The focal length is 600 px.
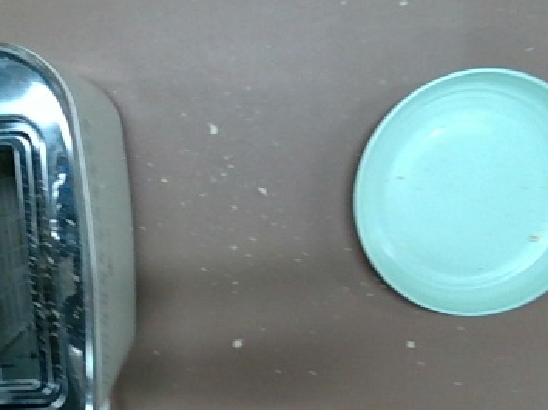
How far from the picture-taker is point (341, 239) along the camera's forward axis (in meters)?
0.522

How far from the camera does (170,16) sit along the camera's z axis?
1.616 ft

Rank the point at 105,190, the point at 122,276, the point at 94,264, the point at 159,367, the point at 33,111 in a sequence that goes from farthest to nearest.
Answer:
the point at 159,367 → the point at 122,276 → the point at 105,190 → the point at 94,264 → the point at 33,111

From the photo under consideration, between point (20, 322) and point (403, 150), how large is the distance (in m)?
0.330

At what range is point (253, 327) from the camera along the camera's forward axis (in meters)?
0.522

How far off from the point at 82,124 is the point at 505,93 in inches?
13.42

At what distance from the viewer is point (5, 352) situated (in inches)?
13.15

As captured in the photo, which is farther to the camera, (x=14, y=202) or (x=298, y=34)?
(x=298, y=34)

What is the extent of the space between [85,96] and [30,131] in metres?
0.068

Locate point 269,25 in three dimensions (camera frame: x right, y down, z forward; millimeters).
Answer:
(-5, -145, 501)

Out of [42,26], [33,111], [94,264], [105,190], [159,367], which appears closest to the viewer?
[33,111]

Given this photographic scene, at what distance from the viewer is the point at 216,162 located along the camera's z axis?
0.506 meters

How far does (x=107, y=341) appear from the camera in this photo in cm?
36.3

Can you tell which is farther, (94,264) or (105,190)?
(105,190)

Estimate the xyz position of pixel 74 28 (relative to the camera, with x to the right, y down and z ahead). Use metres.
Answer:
(-0.163, -0.144, 0.486)

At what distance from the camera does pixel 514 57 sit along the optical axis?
0.523 metres

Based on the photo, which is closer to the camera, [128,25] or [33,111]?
[33,111]

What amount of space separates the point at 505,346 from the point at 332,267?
17.2 cm

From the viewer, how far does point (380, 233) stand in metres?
0.514

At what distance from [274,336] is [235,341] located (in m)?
0.034

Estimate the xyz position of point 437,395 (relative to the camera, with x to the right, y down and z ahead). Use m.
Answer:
(0.147, 0.172, 0.543)

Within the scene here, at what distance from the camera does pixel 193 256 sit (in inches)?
20.13

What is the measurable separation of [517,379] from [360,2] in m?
0.356
